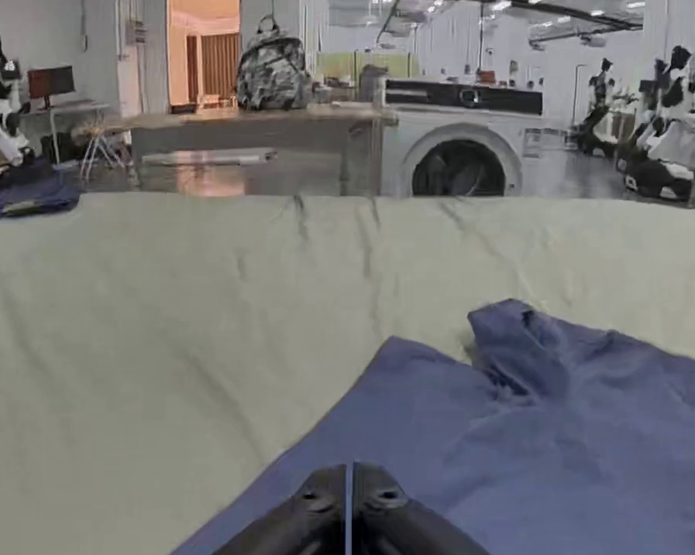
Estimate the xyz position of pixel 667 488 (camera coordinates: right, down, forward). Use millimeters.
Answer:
(260, 172, 271)

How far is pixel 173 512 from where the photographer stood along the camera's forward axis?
0.26 metres

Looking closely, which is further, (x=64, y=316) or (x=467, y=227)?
(x=467, y=227)

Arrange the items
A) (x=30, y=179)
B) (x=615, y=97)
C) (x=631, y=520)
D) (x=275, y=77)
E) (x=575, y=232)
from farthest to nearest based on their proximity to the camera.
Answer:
(x=615, y=97) > (x=30, y=179) > (x=275, y=77) > (x=575, y=232) > (x=631, y=520)

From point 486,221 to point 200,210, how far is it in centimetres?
57.8

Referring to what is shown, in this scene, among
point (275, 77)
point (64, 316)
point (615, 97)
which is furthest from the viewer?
point (615, 97)

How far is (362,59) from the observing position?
23.008 feet

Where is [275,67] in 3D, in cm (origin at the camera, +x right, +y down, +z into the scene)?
(-23.7, -69.5, 134.3)

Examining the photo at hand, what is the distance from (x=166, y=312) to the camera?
1.621 ft

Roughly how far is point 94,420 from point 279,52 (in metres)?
1.35

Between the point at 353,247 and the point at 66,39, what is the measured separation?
644.2 centimetres

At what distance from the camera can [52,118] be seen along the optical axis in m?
4.31

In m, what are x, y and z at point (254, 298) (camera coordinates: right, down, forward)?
(-0.114, 0.026, 0.536)

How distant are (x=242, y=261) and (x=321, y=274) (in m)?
0.12

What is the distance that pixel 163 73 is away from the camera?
5755mm

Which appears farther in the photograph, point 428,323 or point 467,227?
point 467,227

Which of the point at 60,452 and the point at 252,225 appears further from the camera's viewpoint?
the point at 252,225

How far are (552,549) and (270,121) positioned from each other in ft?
4.14

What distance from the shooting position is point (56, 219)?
80.0cm

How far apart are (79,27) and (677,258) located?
6791 mm

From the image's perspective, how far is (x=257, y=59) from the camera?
136.2 centimetres

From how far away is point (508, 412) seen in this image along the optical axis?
0.36 meters

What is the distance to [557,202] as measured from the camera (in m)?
0.99
